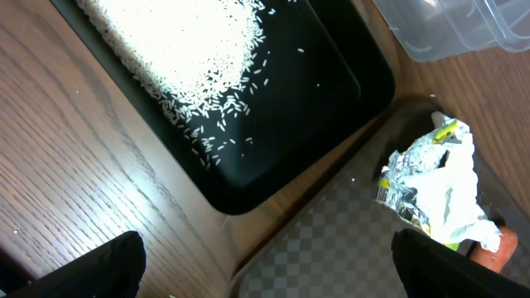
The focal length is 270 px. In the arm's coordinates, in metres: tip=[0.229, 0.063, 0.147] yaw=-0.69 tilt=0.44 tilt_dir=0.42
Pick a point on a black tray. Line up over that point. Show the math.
Black tray: pixel (331, 108)
Where the gripper would land: (231, 174)
Error right in the picture ≈ 0.093 m
Error up in the picture ≈ 0.063 m
Picture right, in the arm's axes = (cos(yaw), sin(yaw)) = (cos(-0.69), sin(-0.69)) = (0.771, -0.637)
Picture up, in the arm's axes = (-sin(yaw), cos(yaw)) = (0.637, 0.771)
Move = error right * picture right + error up * picture up = 0.093 * (0.771, -0.637) + 0.063 * (0.637, 0.771) = (0.112, -0.011) m
Goal = tip + move = (0.229, 0.063) + (0.112, -0.011) = (0.341, 0.052) m
Distance to move = sqrt(0.112^2 + (-0.011)^2) = 0.113 m
Lined up already (within 0.02 m)? 0.113 >= 0.02, so no
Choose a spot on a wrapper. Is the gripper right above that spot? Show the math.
Wrapper: pixel (431, 186)
Where the gripper would land: (231, 174)
Error right in the picture ≈ 0.182 m
Error up in the picture ≈ -0.010 m
Picture right, in the arm's axes = (cos(yaw), sin(yaw)) = (cos(-0.69), sin(-0.69)) = (0.771, -0.637)
Picture up, in the arm's axes = (-sin(yaw), cos(yaw)) = (0.637, 0.771)
Move = error right * picture right + error up * picture up = 0.182 * (0.771, -0.637) + (-0.010) * (0.637, 0.771) = (0.134, -0.124) m
Goal = tip + move = (0.229, 0.063) + (0.134, -0.124) = (0.363, -0.061) m
Distance to move = sqrt(0.134^2 + (-0.124)^2) = 0.183 m
Lined up (within 0.02 m)? 0.183 >= 0.02, so no
